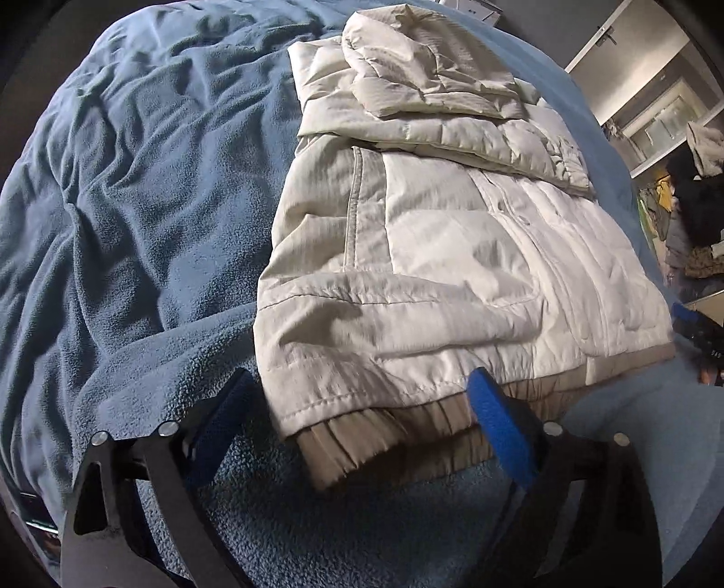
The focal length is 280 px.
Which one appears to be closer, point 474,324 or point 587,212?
point 474,324

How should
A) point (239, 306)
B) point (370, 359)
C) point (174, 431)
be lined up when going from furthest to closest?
point (239, 306), point (370, 359), point (174, 431)

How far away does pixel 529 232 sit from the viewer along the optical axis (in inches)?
8.68

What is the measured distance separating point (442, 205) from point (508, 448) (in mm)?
216

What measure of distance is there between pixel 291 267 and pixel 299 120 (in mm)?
208

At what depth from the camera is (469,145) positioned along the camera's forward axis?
10.02 inches

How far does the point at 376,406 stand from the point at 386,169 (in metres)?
0.217

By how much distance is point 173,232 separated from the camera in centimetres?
21.2

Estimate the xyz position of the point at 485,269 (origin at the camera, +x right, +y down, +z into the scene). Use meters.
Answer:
(0.087, -0.019, 0.180)

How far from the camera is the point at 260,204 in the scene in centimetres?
22.7

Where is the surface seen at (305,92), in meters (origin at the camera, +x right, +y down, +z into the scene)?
(-0.062, -0.229, 0.247)

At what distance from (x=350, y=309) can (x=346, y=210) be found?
107 mm

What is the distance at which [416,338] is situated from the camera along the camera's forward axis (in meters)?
0.138

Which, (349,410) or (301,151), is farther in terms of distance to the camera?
(301,151)

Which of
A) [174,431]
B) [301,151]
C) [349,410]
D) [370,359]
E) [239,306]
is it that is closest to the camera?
[174,431]

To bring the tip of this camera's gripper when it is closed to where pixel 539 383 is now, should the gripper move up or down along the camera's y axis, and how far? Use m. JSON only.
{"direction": "down", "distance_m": 0.029}

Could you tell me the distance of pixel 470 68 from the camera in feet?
0.925

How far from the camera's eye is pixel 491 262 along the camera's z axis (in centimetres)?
18.8

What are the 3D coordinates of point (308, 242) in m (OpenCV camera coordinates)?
(-0.036, -0.037, 0.187)

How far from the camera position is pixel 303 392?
0.344 feet

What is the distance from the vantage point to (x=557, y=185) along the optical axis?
29.8cm

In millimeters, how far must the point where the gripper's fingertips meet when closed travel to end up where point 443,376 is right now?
43

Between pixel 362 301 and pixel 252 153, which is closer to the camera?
pixel 362 301

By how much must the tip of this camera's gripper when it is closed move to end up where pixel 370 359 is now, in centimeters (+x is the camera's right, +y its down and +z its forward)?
(0.5, -0.5, 0.0)

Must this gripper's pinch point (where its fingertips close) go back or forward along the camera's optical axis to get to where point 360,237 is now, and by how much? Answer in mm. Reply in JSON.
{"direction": "forward", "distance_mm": 74}

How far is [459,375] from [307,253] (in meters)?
0.122

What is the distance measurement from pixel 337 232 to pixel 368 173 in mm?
79
